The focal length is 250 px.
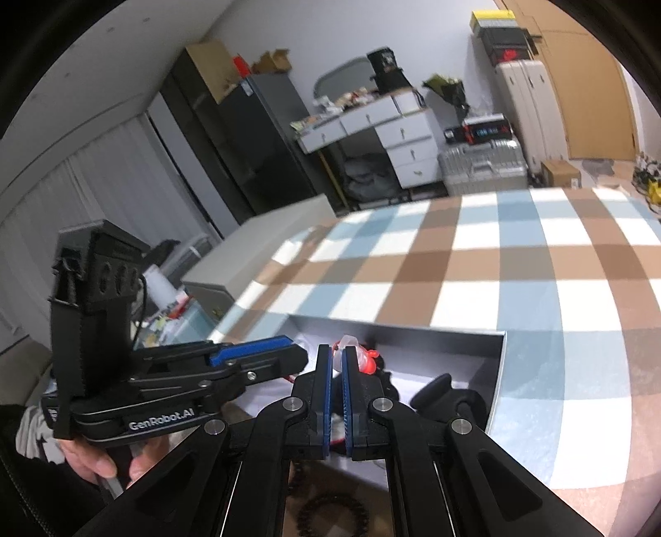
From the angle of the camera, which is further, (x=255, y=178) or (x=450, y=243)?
(x=255, y=178)

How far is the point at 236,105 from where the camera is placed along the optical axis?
62.24 inches

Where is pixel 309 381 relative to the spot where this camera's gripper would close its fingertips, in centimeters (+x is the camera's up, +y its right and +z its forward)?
(-0.1, -1.2, -3.3)

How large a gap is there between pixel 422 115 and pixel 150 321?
5.882 feet

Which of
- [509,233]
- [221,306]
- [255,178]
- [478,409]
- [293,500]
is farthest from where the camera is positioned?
[255,178]

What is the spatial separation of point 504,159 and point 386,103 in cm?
75.3

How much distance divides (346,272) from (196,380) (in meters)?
0.283

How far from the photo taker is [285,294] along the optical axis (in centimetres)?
40.4

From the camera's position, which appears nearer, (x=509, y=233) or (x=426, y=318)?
(x=426, y=318)

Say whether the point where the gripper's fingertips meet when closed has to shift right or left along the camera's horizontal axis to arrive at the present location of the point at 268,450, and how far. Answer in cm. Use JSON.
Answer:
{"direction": "left", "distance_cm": 2.0}

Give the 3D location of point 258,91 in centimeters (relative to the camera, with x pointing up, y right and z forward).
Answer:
(149.4, -60.3, 144.7)

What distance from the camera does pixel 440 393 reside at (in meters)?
0.137

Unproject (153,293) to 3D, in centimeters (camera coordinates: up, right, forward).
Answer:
(-3.1, -90.7, 101.9)

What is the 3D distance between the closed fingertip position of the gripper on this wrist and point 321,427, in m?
0.058

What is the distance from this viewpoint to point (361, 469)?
14.6 cm

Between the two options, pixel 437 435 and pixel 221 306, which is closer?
pixel 437 435

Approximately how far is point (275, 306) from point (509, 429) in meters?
0.344

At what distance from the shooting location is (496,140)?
2.975 ft

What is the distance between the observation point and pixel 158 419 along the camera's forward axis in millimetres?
80

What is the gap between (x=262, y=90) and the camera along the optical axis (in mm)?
1471

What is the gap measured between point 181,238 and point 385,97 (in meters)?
2.948

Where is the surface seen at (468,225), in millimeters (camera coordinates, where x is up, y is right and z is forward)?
(88, 186, 323)

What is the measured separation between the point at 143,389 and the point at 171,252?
2.321 m

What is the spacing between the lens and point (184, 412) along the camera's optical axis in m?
0.088

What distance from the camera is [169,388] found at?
0.319 ft

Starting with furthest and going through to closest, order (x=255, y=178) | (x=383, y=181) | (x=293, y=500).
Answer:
(x=255, y=178)
(x=383, y=181)
(x=293, y=500)

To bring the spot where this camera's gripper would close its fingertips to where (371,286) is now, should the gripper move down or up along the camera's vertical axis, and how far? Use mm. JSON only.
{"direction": "up", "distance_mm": 37}
